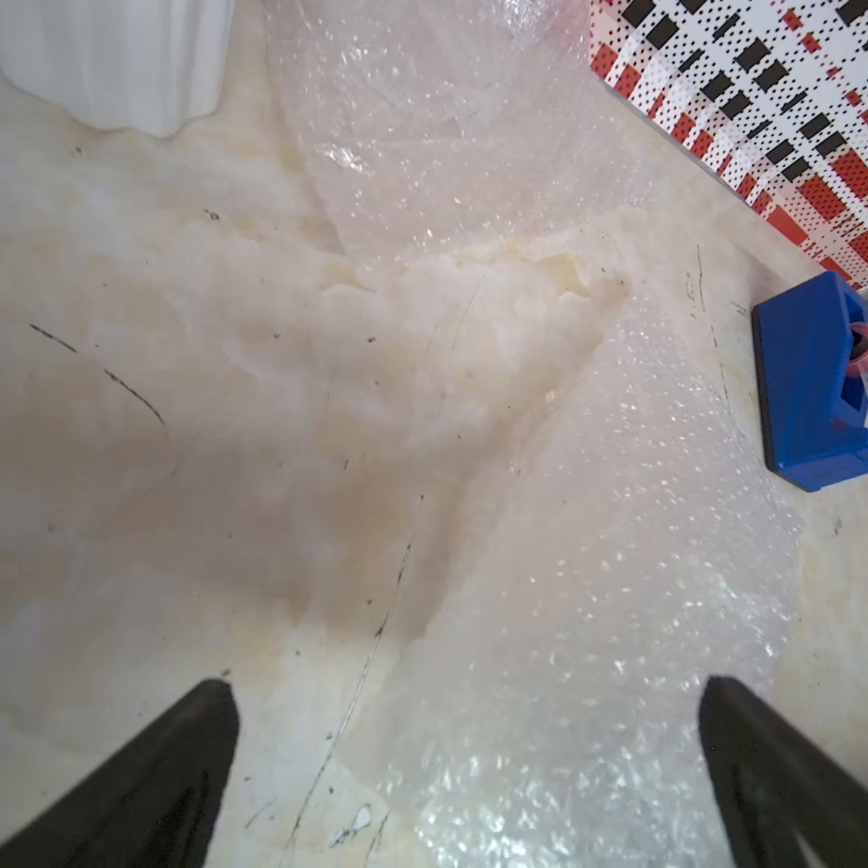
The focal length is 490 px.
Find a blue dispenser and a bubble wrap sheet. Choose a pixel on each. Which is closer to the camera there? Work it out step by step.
Blue dispenser: at (822, 447), depth ≈ 35.4 cm
Bubble wrap sheet: at (417, 170), depth ≈ 25.8 cm
Compare the depths: 25.8 < 35.4
Closer to the camera: bubble wrap sheet
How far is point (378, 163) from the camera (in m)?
0.245
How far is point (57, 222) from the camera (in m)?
0.165
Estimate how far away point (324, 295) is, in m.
0.211
